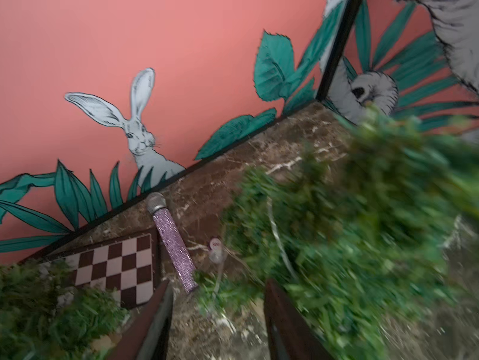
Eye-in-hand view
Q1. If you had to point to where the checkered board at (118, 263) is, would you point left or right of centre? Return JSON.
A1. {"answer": "left"}

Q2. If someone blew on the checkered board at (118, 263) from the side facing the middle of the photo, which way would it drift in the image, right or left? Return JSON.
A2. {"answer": "left"}

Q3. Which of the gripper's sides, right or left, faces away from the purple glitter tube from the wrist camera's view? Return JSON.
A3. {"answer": "right"}

